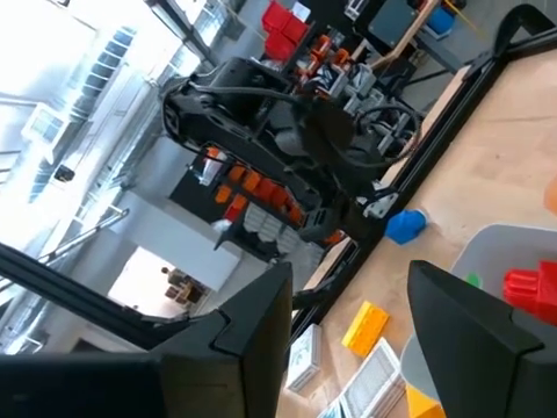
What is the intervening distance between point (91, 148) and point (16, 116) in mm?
708

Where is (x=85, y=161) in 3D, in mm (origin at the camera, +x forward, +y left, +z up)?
(4136, 2025, 495)

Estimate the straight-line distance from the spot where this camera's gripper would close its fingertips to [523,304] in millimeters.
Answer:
203

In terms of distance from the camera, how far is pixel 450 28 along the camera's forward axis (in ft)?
11.000

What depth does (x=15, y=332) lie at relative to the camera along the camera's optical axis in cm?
459.9

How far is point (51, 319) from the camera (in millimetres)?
4646

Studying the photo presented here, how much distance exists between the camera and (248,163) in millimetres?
625

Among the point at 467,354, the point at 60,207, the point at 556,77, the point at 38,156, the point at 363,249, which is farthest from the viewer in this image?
the point at 60,207

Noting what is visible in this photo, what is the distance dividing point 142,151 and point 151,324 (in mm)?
4619

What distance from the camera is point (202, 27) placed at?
15.334 feet

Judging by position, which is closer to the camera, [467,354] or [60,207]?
[467,354]

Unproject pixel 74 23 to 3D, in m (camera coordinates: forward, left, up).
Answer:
(3.406, 1.755, 1.605)

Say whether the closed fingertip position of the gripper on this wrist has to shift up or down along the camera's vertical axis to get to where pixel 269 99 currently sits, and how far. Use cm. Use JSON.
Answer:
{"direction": "up", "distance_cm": 13.7}

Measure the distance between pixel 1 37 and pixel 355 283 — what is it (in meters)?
3.427

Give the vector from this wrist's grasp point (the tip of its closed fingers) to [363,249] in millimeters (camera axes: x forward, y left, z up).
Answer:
(531, -128, -50)

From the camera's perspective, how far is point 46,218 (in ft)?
13.636

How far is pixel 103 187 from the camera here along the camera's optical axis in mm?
4853

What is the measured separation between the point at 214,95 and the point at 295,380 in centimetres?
42.7

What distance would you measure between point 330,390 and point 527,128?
425mm

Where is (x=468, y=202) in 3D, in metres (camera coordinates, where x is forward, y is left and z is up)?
(0.463, -0.245, 0.008)

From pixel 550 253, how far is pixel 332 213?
0.255 m

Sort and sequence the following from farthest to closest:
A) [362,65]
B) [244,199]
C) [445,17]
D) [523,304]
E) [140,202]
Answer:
[140,202] → [445,17] → [244,199] → [362,65] → [523,304]

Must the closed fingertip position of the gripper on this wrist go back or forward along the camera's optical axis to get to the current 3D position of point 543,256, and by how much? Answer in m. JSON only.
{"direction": "forward", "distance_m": 0.142}

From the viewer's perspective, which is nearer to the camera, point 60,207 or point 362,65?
point 362,65

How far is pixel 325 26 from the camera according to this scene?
2.340 m

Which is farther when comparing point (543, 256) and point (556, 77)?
point (556, 77)

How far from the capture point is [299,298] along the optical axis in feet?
2.142
